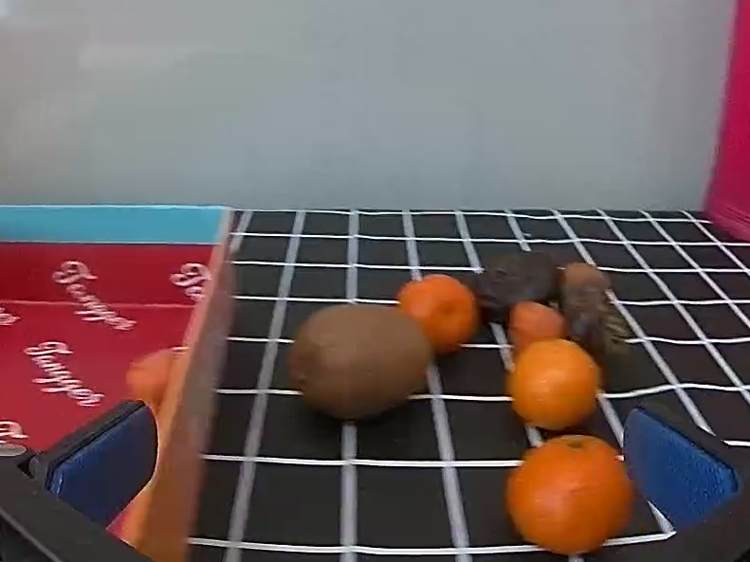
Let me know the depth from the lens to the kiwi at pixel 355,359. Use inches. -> 10.8 inches.
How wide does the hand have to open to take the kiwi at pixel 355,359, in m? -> 0.059 metres.
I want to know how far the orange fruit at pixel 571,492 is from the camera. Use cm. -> 21.1 centimetres.
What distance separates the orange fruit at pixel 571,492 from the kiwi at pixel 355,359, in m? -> 0.102 metres.
